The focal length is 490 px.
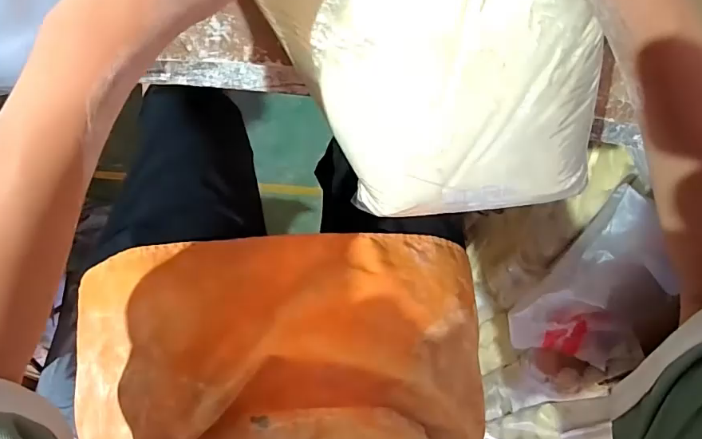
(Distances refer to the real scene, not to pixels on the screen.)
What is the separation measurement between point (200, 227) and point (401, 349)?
0.21 meters

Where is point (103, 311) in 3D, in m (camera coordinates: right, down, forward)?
(-0.216, 0.085, 0.390)

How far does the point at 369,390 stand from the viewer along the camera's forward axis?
401 mm

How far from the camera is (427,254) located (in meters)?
0.47

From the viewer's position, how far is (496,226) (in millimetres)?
1334

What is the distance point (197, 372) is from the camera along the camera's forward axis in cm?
36.4

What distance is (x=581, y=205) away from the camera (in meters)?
0.96

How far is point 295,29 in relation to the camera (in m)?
0.24

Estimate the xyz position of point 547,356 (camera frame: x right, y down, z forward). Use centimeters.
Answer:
(47.3, 30.9, 105.0)

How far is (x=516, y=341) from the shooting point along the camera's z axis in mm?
1031

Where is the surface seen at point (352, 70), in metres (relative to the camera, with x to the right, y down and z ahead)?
(0.003, -0.078, 0.252)

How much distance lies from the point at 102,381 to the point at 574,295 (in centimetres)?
70.9

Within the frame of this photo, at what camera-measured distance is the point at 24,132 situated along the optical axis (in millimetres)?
165

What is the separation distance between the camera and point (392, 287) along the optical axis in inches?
17.02
